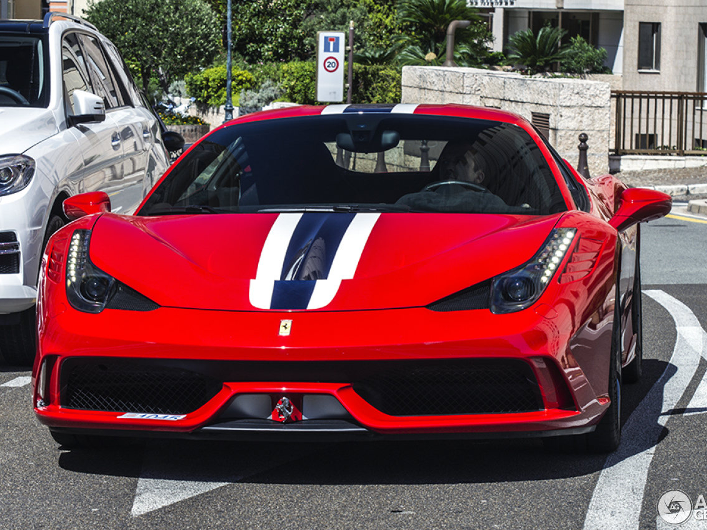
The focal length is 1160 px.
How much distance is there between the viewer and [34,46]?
7.09m

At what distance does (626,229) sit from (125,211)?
3.62 meters

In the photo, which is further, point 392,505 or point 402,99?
point 402,99

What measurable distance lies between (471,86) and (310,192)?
18.6 m

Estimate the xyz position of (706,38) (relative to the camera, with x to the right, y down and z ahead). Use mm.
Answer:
(11334, -7285, 37203)

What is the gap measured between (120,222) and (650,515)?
2157 millimetres

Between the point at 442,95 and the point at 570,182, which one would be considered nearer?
the point at 570,182

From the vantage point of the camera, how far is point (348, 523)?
352 cm

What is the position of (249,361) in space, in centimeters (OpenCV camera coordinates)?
(-33, 30, 363)

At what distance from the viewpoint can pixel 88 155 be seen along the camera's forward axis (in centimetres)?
662

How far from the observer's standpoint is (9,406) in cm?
521

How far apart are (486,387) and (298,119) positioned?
1957 mm

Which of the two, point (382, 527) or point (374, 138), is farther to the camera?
point (374, 138)

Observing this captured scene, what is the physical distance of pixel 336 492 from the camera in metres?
3.82

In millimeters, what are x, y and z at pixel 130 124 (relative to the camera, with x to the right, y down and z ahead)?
(-1493, -939, 7728)

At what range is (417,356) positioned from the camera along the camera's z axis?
360 centimetres

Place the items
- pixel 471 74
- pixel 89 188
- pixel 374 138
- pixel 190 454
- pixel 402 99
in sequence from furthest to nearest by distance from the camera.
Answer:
pixel 402 99
pixel 471 74
pixel 89 188
pixel 374 138
pixel 190 454

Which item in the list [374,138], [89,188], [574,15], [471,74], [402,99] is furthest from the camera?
[574,15]

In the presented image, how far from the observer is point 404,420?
3.71 meters

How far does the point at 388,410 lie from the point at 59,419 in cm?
113

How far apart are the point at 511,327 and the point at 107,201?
76.1 inches

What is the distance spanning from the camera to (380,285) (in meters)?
3.76

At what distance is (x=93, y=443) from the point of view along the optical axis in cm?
432
